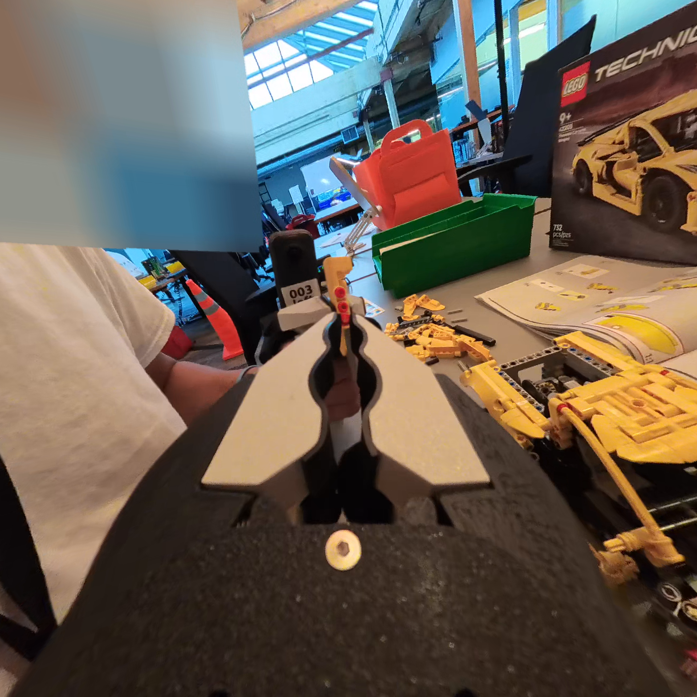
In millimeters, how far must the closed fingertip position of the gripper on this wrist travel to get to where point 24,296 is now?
219

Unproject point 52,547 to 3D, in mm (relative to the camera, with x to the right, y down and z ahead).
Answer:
(-172, 115, 170)

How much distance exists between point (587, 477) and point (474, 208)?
2.178 ft

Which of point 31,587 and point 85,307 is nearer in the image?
point 31,587

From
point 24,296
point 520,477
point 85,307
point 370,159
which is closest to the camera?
point 520,477

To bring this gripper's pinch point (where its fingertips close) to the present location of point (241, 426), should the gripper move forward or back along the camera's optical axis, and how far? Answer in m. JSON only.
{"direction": "back", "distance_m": 0.075}

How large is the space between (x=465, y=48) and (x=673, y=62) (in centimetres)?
536.0

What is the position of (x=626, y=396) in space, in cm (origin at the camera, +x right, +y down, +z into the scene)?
(16.6, 2.9, 17.5)

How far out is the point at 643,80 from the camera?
0.345 m

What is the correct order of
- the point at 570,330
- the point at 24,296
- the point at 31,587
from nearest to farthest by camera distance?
the point at 31,587 → the point at 24,296 → the point at 570,330

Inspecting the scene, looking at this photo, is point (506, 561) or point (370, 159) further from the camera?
point (370, 159)

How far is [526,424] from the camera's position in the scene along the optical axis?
0.206m

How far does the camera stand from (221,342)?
3036 mm

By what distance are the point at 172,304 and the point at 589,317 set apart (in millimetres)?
5021

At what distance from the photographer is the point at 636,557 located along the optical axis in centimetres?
16.2

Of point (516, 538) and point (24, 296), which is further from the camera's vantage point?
point (24, 296)

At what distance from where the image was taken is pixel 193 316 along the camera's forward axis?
165.48 inches

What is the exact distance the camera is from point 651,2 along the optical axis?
9.871 feet

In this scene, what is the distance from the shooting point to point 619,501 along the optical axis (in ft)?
0.558

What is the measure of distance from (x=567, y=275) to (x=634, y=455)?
0.386 meters

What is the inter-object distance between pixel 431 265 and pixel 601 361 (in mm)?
367

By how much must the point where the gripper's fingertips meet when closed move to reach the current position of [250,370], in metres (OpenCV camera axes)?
(-0.117, 0.042, 0.199)

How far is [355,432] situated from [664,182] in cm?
48.4

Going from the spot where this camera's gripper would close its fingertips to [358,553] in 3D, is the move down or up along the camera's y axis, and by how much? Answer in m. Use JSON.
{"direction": "down", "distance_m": 0.050}

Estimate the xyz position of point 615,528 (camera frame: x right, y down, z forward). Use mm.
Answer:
(155, 104, 169)

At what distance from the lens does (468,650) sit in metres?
0.040

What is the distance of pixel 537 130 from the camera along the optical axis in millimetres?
1111
